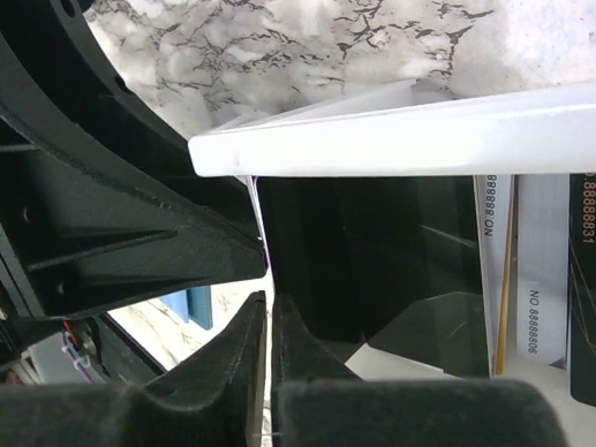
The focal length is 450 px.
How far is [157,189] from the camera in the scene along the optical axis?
150 millimetres

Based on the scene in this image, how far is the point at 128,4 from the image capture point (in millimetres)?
245

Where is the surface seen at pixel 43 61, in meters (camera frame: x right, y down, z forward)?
(-0.092, -0.058, 0.161)

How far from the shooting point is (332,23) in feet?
0.545

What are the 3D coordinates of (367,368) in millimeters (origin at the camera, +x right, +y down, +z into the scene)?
(29, 60, 185)

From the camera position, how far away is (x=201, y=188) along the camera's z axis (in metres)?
0.184

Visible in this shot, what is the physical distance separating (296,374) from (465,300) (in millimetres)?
92

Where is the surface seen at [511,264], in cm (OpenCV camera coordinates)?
(6.7, 1.3, 14.3)

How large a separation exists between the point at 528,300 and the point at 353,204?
0.067 m

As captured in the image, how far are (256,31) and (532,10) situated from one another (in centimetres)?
10.7

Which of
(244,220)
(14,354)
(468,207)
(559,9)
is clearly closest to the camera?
(559,9)

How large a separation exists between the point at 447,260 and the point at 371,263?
3.1 cm

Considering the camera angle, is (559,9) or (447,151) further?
(559,9)

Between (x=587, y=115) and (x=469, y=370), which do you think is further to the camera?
(x=469, y=370)

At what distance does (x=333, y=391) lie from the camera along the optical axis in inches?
1.27

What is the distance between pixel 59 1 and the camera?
159 mm

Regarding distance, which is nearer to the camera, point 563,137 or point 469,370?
point 563,137

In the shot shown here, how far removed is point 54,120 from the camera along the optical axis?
5.24 inches

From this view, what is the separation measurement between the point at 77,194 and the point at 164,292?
0.045 metres

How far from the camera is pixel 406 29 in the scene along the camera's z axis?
0.149m

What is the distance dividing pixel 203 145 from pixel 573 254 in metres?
0.106

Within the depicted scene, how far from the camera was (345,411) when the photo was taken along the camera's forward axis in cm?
3.1

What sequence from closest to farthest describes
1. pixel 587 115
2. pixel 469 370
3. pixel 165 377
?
pixel 587 115
pixel 165 377
pixel 469 370
